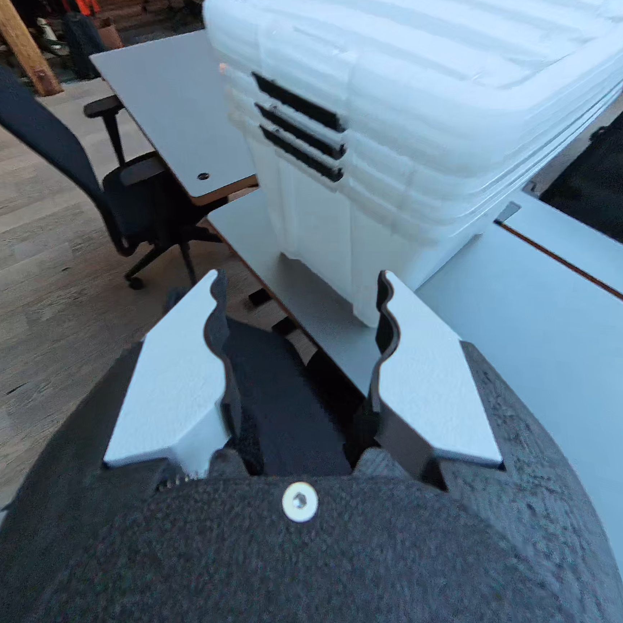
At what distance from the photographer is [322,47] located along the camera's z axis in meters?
0.260

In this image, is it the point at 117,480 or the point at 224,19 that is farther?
the point at 224,19

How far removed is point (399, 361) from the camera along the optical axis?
8.4 cm

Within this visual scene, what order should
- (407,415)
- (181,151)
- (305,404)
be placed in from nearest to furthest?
(407,415) < (305,404) < (181,151)

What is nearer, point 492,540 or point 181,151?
point 492,540

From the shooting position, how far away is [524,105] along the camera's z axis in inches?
7.97

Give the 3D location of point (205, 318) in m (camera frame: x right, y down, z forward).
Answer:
(-0.036, 0.003, 0.098)

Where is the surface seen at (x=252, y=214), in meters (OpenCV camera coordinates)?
(-0.159, -0.264, 0.777)

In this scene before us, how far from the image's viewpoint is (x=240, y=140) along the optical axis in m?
0.913

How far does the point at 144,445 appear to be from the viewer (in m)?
0.062

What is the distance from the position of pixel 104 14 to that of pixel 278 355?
20.030ft

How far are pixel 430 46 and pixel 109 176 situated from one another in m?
1.491

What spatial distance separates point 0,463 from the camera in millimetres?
1104

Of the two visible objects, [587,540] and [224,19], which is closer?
[587,540]

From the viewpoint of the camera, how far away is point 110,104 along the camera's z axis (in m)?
1.136

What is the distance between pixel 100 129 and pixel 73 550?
3232 mm

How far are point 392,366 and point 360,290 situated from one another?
44.6 cm

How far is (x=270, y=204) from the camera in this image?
56.0 centimetres

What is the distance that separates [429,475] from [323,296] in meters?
0.581

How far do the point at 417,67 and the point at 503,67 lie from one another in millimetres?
88

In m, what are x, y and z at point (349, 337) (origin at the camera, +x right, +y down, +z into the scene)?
(0.077, 0.053, 0.592)

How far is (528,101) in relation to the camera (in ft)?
0.671

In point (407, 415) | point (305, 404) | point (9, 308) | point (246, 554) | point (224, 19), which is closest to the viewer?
point (246, 554)
